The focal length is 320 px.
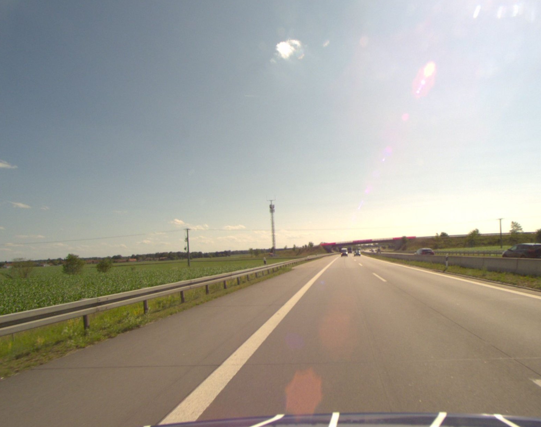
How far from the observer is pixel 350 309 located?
8.37 m

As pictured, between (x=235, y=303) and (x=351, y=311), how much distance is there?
4313 millimetres

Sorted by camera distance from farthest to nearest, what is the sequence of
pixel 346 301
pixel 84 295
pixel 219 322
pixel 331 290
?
pixel 84 295 > pixel 331 290 > pixel 346 301 > pixel 219 322

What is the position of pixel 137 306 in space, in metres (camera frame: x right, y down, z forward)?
(-3.11, 2.28, 8.27)

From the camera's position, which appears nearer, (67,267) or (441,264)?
(441,264)

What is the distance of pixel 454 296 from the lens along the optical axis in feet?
31.0

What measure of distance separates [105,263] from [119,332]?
295 ft

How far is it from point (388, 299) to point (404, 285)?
4.03 meters

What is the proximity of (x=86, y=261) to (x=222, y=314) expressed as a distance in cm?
9161

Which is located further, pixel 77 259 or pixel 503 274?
pixel 77 259

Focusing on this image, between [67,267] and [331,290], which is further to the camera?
[67,267]

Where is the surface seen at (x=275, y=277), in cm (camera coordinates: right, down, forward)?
(48, 426, 2093)

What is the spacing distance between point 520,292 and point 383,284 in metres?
5.90

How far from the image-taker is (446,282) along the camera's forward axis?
13.3 m

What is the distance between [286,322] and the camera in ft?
23.9

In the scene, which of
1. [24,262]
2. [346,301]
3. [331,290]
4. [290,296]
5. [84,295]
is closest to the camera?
[346,301]

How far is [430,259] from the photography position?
26.4 m

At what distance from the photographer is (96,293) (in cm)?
3022

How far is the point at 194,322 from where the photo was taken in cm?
827

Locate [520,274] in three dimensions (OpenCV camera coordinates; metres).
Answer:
(11.14, 2.60, 11.93)

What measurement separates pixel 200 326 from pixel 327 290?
662 centimetres

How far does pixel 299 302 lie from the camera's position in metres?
10.3

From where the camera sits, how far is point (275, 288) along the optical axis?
14.7 meters
